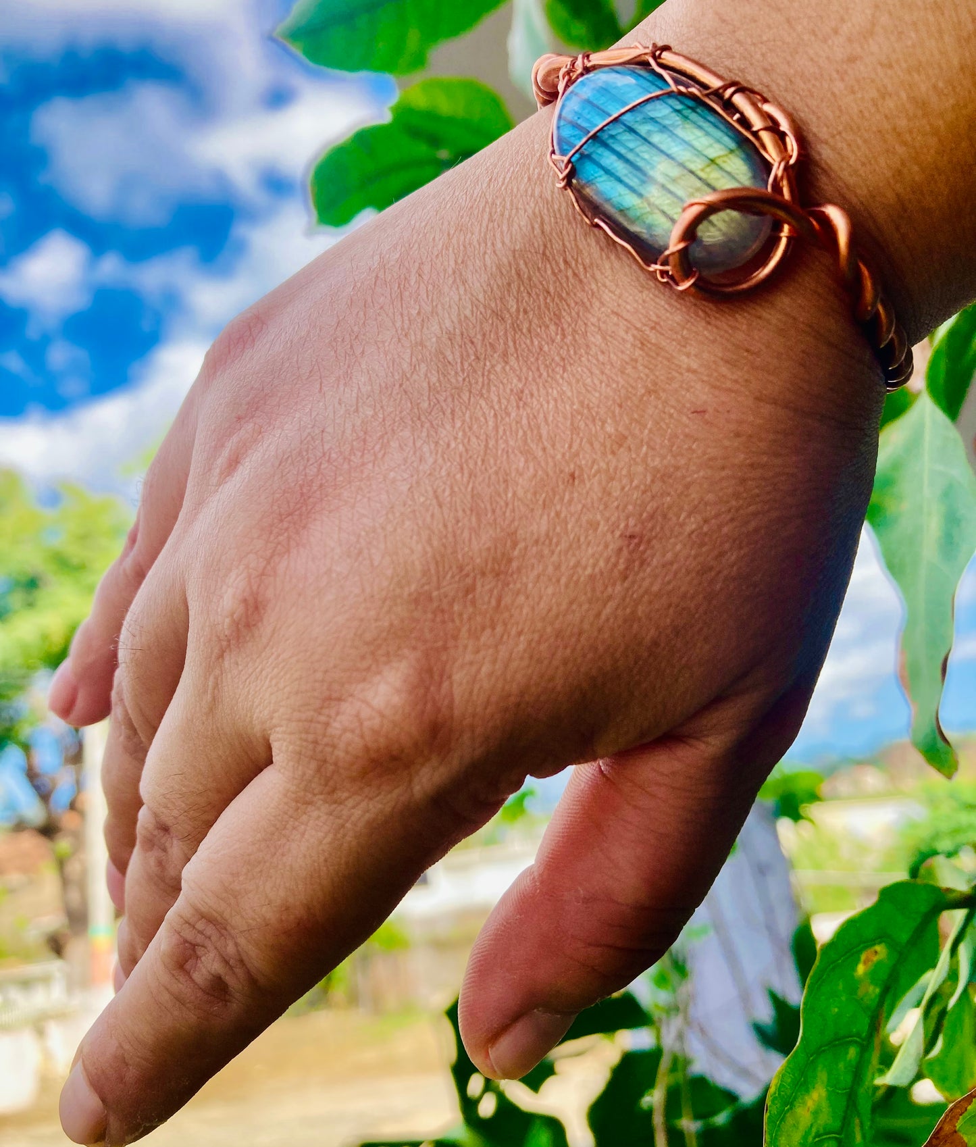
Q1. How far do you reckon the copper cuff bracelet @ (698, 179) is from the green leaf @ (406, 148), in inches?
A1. 6.5 in

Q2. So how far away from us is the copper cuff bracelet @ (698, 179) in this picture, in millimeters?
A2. 219 mm

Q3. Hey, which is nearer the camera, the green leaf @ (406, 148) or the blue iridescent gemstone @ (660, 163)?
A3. the blue iridescent gemstone

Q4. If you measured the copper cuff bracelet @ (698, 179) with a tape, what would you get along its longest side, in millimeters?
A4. 68 mm

